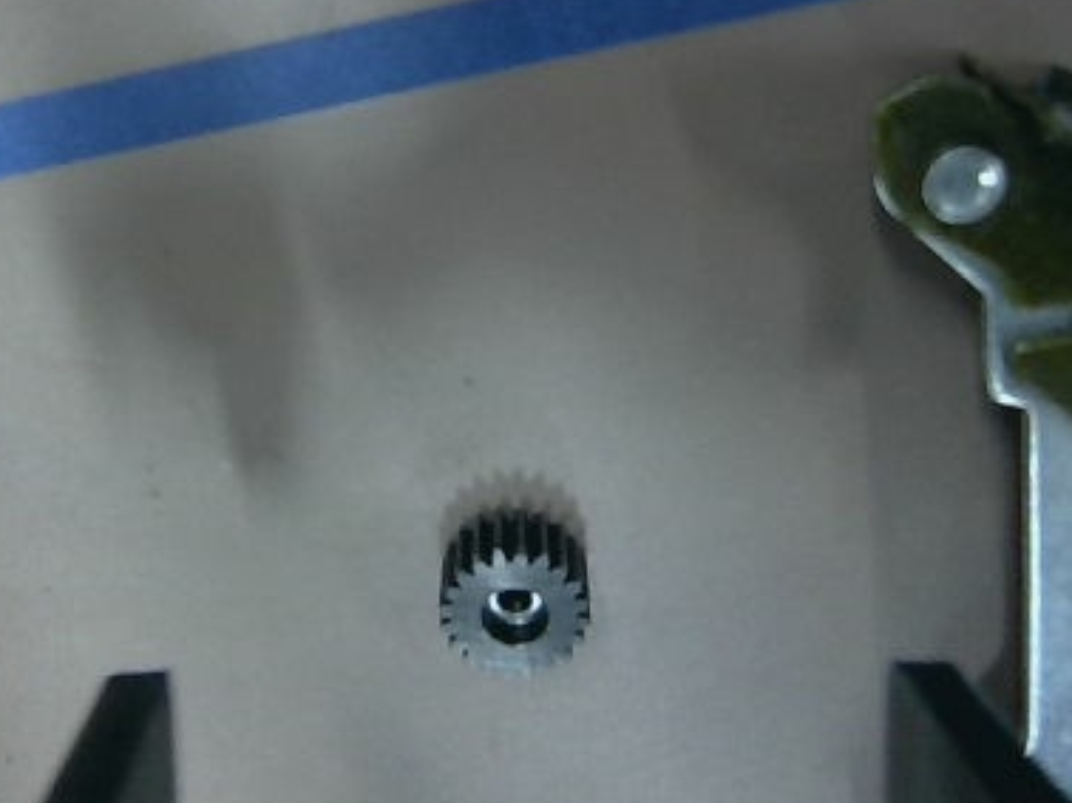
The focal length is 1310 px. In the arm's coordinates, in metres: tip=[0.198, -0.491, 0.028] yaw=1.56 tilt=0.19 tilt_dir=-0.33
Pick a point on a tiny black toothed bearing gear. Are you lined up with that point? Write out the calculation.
Tiny black toothed bearing gear: at (511, 585)
Going straight down, the gripper lands at: (521, 590)
Gap right in the picture: about -0.001 m
Gap up in the picture: about 0.001 m
Picture right, in the arm's axes = (cos(yaw), sin(yaw)) = (cos(1.56), sin(1.56)) = (0.011, 1.000)
Picture up, in the arm's axes = (-sin(yaw), cos(yaw)) = (-1.000, 0.011)
Move = gap right * picture right + gap up * picture up = -0.001 * (0.011, 1.000) + 0.001 * (-1.000, 0.011) = (-0.001, -0.001) m
New position = tip + move = (0.198, -0.491) + (-0.001, -0.001) = (0.197, -0.492) m
Distance to move = sqrt((-0.001)^2 + (-0.001)^2) = 0.001 m
Lined up (within 0.02 m)? 0.001 < 0.02, so yes
